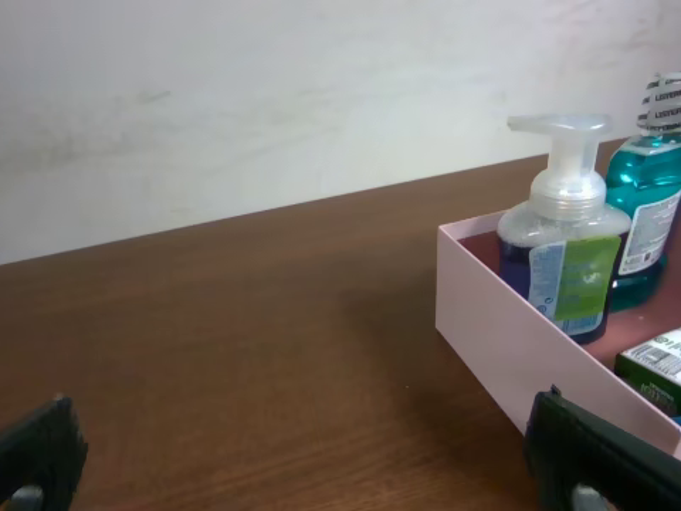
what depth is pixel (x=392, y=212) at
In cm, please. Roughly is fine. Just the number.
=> 58
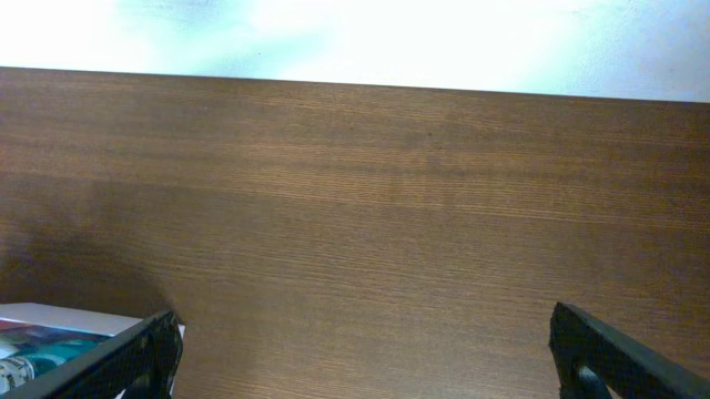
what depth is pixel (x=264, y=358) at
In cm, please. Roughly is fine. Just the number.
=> 38
